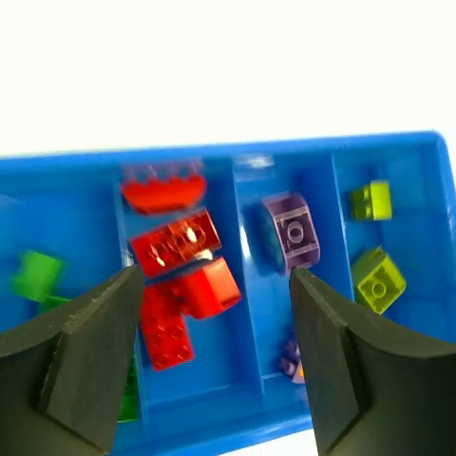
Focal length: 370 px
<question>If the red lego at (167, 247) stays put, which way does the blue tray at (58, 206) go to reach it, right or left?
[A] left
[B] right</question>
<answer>[B] right</answer>
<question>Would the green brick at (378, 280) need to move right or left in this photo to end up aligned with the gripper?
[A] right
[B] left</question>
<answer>[B] left</answer>
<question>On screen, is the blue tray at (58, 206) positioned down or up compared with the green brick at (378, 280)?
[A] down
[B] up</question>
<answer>[B] up</answer>
